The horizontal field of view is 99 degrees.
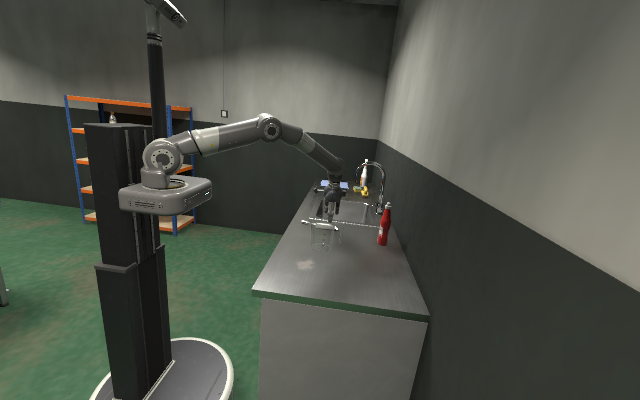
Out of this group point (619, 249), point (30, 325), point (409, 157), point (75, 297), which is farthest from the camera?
point (75, 297)

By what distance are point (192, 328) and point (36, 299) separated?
49.38 inches

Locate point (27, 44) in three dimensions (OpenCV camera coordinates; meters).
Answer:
(-3.530, -1.877, 3.322)

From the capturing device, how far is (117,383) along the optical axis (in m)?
1.151

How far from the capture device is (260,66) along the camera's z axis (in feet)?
10.226

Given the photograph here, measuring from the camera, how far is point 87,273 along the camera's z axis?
244.8cm

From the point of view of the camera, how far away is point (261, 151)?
11.069 feet

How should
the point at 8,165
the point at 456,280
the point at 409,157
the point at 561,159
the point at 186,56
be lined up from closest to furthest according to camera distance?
1. the point at 561,159
2. the point at 456,280
3. the point at 409,157
4. the point at 186,56
5. the point at 8,165

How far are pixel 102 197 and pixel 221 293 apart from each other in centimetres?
164.0

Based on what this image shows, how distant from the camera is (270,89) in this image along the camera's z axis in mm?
3172

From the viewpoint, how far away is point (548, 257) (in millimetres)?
450

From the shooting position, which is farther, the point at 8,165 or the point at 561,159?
the point at 8,165

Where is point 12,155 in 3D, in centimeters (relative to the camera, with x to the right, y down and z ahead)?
(-418.2, -60.5, 374.4)

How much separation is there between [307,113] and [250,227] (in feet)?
5.396

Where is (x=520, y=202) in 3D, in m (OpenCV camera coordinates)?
(0.395, 0.005, 0.543)

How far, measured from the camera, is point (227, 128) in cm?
100.9

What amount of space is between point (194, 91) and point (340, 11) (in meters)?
1.878

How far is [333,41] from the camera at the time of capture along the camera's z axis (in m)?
2.973

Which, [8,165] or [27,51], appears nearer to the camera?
[27,51]

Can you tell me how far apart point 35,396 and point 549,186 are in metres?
2.330

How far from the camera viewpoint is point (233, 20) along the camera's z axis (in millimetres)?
3019

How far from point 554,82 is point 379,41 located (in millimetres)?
2857

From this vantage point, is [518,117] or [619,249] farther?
[518,117]
